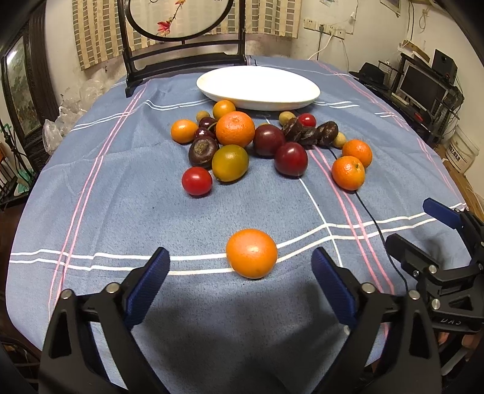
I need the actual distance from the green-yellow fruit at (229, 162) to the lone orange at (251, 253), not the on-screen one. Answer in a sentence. It comes to 9.6 cm.
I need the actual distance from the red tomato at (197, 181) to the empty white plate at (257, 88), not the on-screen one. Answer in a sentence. It comes to 30.8 cm.
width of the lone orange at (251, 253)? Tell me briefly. Somewhere near 3.8 cm.
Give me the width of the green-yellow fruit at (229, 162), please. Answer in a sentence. My estimate is 4.1 cm.
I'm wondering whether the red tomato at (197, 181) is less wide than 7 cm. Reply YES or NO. YES
